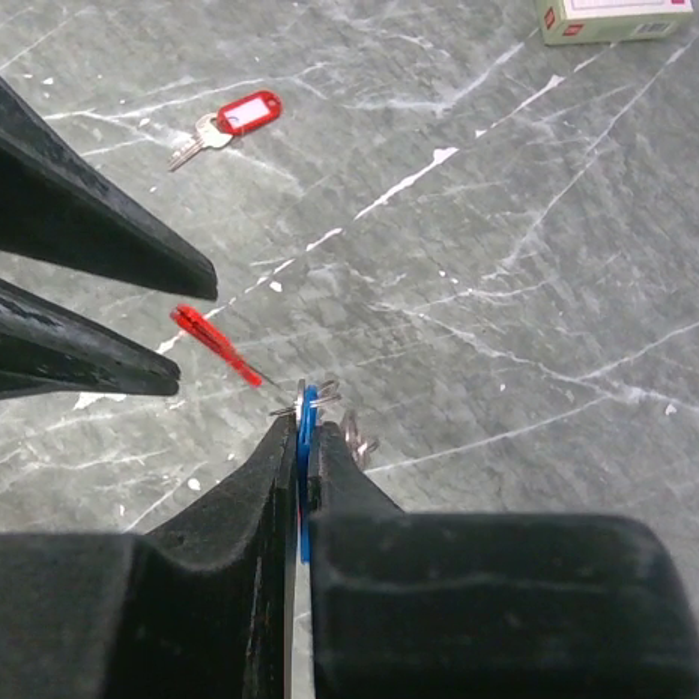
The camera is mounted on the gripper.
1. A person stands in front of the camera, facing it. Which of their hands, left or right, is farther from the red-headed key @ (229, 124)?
left
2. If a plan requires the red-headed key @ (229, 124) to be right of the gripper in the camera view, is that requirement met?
no
